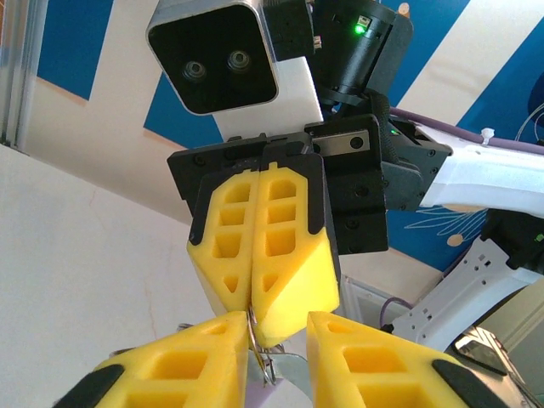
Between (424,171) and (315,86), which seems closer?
(315,86)

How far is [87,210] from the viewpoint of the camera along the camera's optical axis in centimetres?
59.5

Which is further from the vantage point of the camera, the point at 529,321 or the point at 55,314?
the point at 529,321

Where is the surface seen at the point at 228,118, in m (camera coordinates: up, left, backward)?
(0.041, 0.021, -0.161)

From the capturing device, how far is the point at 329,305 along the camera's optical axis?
117 mm

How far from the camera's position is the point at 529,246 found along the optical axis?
0.372m

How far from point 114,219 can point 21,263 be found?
6.70 inches

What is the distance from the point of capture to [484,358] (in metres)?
0.817

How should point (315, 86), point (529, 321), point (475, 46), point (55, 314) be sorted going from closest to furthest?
point (315, 86) < point (55, 314) < point (475, 46) < point (529, 321)

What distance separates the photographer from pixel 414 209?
0.844ft

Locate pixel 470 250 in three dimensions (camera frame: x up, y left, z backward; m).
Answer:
(-0.062, -0.262, -0.439)

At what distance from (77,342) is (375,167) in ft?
1.417

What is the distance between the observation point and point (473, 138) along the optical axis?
0.296 meters

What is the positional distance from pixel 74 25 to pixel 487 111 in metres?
0.775

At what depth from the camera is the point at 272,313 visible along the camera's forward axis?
98 millimetres

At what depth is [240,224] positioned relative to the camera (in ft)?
0.411

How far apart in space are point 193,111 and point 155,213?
1.886ft
